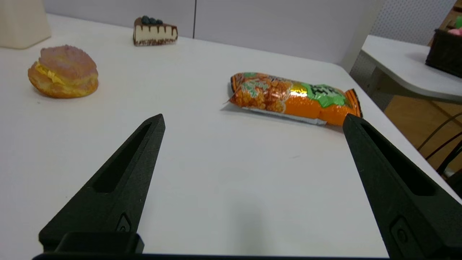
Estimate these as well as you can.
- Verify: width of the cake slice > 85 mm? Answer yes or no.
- no
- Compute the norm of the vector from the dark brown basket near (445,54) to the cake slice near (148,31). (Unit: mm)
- Measured point to point, the dark brown basket near (445,54) and the cake slice near (148,31) are 863 mm apart.
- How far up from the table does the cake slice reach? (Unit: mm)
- As it sits, the cake slice is 44 mm tall.
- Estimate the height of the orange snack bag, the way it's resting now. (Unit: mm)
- The orange snack bag rises 49 mm from the table.
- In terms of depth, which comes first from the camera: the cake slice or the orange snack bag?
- For the cake slice versus the orange snack bag, closer to the camera is the orange snack bag.
